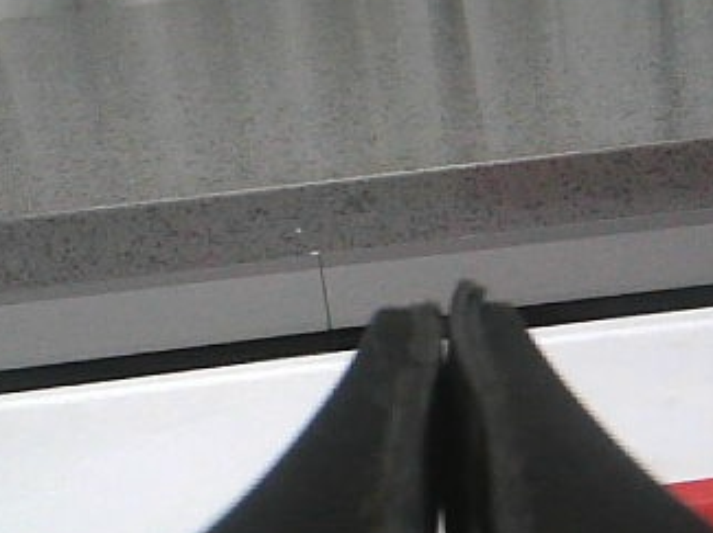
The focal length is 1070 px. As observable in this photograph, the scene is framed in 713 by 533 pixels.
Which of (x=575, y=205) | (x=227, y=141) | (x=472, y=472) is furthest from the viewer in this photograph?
(x=227, y=141)

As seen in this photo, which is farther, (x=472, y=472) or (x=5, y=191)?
(x=5, y=191)

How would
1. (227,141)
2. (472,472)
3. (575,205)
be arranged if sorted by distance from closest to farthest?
(472,472)
(575,205)
(227,141)

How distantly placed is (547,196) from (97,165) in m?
0.261

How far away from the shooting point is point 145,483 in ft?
1.674

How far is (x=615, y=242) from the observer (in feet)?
1.865

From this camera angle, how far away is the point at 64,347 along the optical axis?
60.4 cm

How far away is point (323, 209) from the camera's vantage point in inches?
22.05

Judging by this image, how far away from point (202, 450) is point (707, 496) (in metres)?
0.238

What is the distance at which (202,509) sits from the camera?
1.592 ft

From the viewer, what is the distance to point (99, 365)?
61.1 centimetres

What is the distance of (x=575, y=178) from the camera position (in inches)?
21.57

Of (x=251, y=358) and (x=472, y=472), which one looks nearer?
(x=472, y=472)

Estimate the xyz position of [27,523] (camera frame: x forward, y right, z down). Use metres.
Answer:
(0.496, -0.140, 0.108)

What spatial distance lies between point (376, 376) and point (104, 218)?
1.576 feet

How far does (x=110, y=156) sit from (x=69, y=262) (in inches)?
3.51

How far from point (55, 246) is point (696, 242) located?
336 mm

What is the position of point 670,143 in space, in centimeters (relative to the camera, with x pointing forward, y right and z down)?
(53.8, 16.0, -6.2)

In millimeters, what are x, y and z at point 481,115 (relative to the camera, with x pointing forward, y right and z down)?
(620, 73, -88)

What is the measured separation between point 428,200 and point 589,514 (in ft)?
1.579

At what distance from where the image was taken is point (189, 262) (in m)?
0.576

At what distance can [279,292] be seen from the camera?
585 mm
